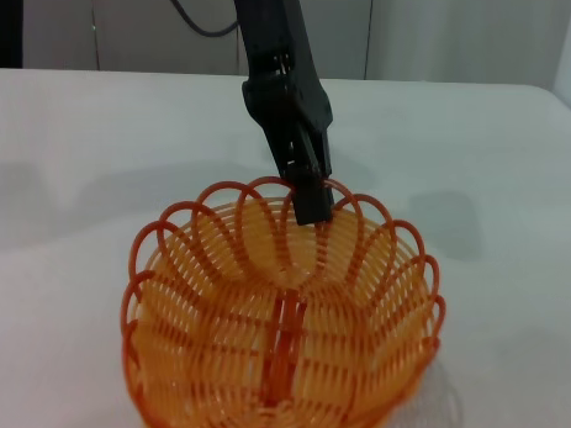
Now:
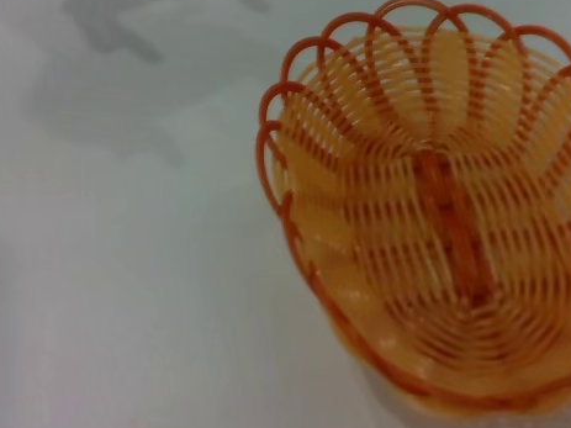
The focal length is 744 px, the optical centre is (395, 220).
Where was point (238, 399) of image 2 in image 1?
out of view
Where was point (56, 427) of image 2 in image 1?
out of view
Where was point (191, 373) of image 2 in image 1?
out of view
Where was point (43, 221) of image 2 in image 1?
out of view
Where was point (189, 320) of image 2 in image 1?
out of view
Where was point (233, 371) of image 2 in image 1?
out of view
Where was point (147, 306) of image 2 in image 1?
out of view
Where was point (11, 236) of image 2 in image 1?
out of view
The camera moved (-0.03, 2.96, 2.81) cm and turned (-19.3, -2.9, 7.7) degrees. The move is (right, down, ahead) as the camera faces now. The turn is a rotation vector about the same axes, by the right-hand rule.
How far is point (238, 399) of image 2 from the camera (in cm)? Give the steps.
In image 1: out of view, so can't triangulate
Estimated depth ≈ 25.7 cm
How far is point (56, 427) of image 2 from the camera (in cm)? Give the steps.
In image 1: out of view, so can't triangulate
Estimated depth ≈ 25.0 cm
